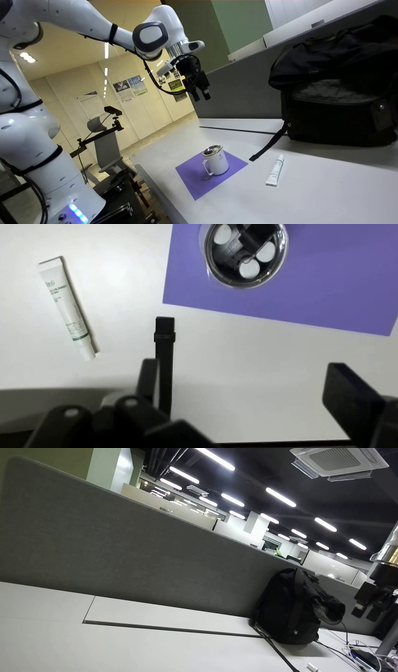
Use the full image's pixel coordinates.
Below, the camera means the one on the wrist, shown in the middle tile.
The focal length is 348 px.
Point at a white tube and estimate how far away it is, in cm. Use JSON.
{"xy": [66, 305], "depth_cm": 46.1}
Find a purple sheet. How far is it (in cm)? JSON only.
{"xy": [338, 268], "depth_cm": 46.2}
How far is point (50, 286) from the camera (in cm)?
45.4
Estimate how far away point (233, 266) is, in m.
0.37
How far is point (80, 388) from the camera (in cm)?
53.0
